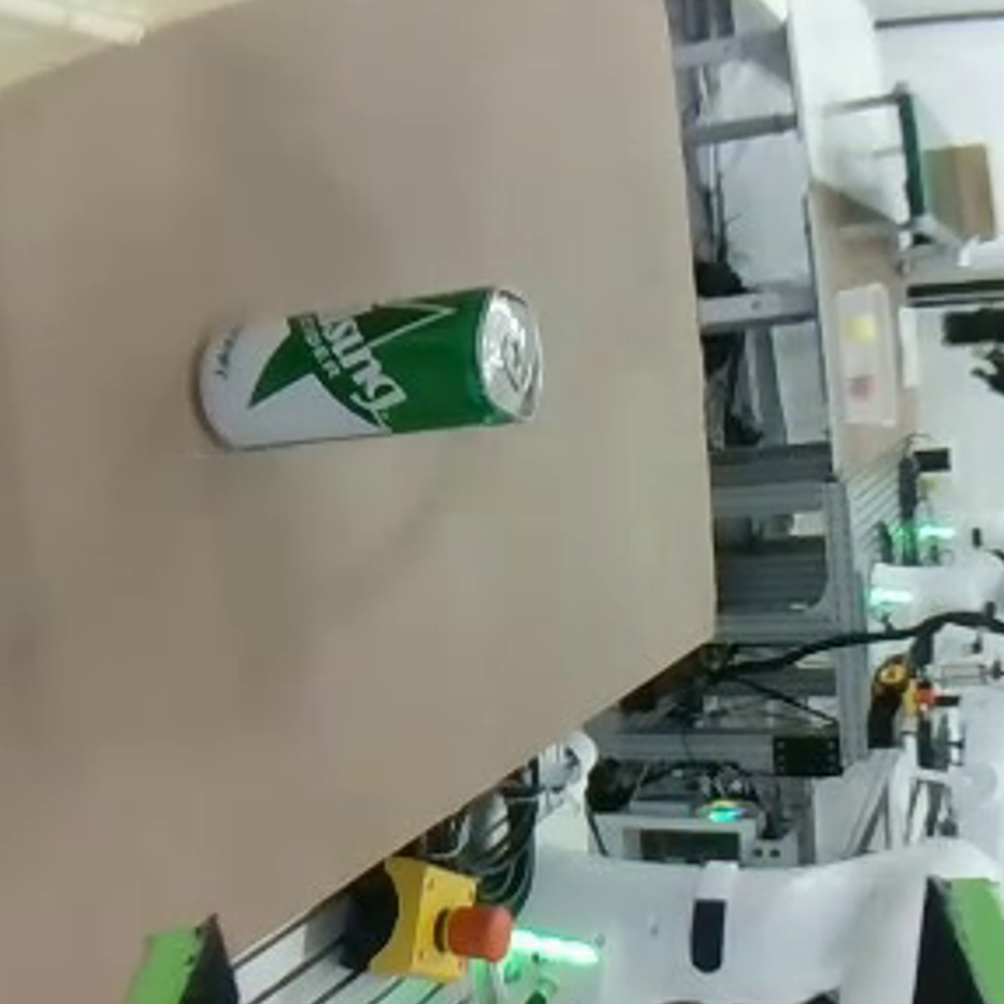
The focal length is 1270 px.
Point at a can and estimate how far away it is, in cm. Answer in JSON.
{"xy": [439, 362], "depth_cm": 44.7}
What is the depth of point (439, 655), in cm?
67.6
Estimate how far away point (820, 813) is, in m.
2.78
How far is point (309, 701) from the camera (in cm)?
57.1
